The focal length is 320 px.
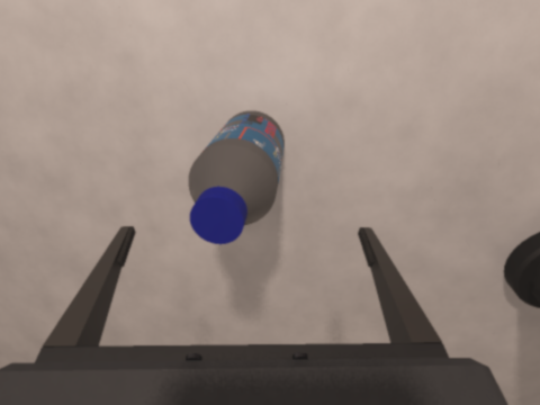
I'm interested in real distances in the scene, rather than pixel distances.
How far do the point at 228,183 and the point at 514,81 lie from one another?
0.24 metres

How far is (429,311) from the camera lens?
36.6 centimetres

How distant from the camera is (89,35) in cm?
26.0

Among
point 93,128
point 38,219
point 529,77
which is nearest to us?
point 529,77

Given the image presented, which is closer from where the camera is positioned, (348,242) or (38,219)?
(348,242)

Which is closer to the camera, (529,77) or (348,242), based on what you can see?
(529,77)

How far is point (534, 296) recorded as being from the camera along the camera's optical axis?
1.014 feet

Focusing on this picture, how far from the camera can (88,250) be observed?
0.37 m

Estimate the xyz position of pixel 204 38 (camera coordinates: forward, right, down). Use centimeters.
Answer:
(25.4, -5.3, -13.2)

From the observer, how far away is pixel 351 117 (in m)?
0.27

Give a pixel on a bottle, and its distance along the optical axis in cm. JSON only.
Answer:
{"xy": [236, 177], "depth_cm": 18.3}

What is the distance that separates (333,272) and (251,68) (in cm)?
22.7

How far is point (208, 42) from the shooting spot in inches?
10.03

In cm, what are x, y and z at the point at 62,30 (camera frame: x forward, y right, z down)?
(26.1, -17.4, -14.3)

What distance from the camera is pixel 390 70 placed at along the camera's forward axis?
0.25 metres

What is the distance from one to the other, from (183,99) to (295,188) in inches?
5.14

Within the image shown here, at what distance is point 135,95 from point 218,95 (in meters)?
0.08

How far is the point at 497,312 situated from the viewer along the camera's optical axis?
35.8cm
